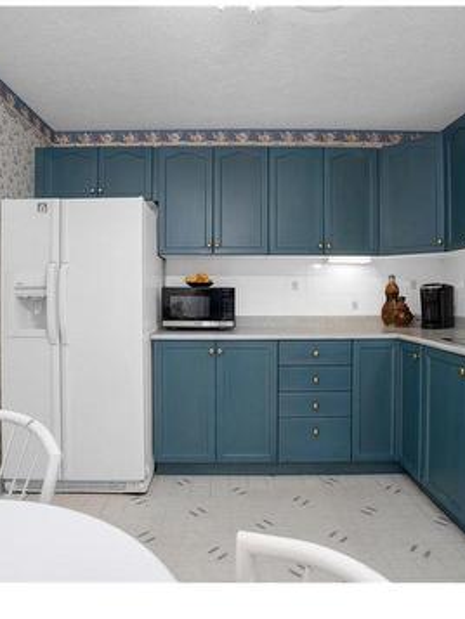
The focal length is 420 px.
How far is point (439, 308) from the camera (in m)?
2.96
